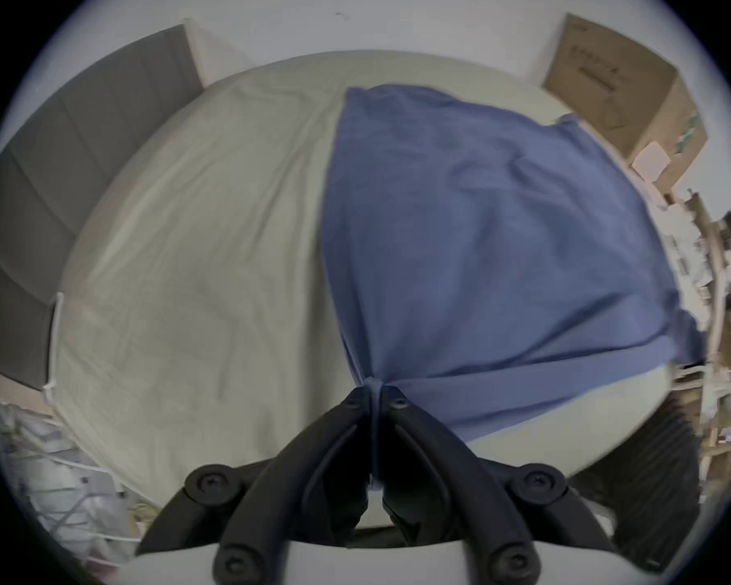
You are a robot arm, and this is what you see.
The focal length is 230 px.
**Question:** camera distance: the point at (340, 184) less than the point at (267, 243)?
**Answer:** no

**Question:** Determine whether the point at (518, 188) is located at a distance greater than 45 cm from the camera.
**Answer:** no

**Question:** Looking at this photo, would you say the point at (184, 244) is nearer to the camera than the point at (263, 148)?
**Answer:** yes

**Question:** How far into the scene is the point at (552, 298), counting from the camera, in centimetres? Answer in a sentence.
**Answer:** The point at (552, 298) sits 15.9 cm from the camera.

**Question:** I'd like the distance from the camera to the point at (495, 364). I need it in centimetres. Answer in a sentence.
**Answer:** In this image, the depth of the point at (495, 364) is roughly 14.7 cm.

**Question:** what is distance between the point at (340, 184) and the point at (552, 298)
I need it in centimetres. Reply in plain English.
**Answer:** Straight-line distance, the point at (340, 184) to the point at (552, 298): 22.2 cm.

